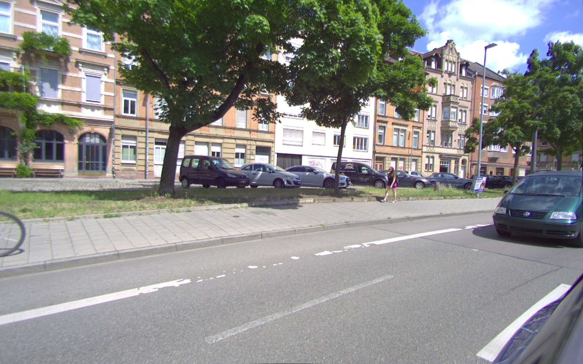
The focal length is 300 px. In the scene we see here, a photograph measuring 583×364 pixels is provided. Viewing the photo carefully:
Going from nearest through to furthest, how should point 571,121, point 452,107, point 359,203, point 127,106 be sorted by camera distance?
1. point 359,203
2. point 571,121
3. point 127,106
4. point 452,107

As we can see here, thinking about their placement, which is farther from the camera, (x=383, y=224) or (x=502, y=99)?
(x=502, y=99)

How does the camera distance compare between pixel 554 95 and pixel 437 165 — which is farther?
pixel 437 165

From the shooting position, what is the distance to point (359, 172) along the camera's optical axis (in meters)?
19.9

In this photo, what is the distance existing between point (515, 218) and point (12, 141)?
32.8 m

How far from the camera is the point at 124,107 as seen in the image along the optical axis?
26129mm

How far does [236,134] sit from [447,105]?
105 feet

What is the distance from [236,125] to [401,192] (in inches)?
686

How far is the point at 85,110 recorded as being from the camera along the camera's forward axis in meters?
22.2

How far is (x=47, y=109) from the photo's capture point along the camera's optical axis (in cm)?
2110

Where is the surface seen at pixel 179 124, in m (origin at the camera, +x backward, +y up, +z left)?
(-10.21, 1.76, 3.67)

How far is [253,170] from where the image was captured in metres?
16.8

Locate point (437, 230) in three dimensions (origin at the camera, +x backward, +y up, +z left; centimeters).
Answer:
(-851, -141, -423)

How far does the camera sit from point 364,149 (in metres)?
36.4

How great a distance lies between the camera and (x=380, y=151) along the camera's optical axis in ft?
123

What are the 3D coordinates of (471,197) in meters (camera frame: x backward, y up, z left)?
(-17.21, -1.03, -10.49)

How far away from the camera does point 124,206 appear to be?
8522 millimetres

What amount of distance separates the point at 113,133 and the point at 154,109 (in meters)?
16.6

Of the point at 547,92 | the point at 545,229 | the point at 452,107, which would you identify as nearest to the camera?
the point at 545,229

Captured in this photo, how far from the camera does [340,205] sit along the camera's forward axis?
38.1 feet

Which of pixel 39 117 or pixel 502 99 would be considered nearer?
pixel 39 117

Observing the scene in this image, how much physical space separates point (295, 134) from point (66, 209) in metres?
25.0

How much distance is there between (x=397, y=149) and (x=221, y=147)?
23505 mm
